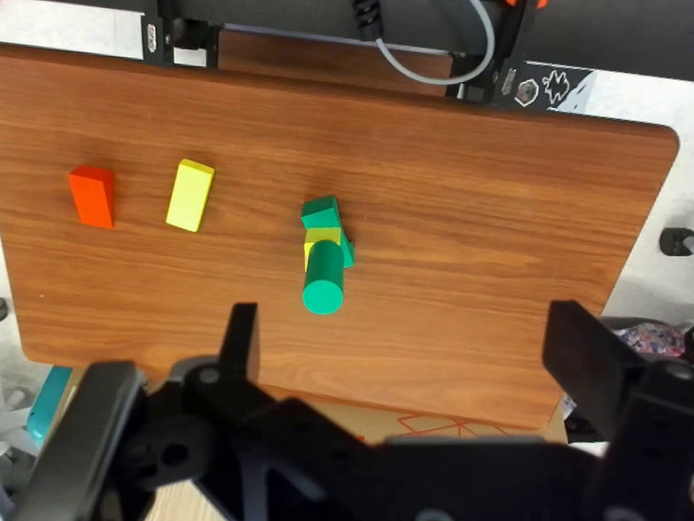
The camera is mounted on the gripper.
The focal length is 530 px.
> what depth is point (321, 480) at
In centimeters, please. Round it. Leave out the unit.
8
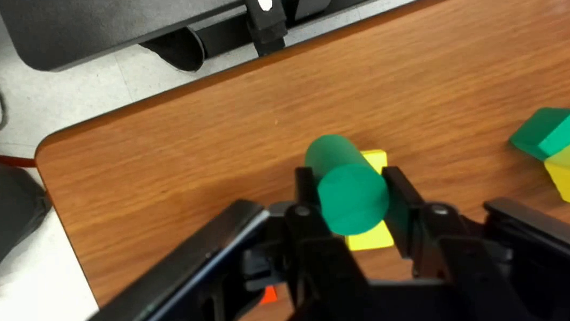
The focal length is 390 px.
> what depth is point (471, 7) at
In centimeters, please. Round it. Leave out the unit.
24
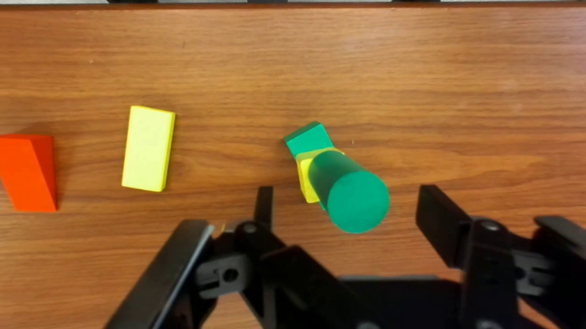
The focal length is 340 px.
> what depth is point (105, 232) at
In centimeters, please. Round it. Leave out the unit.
27
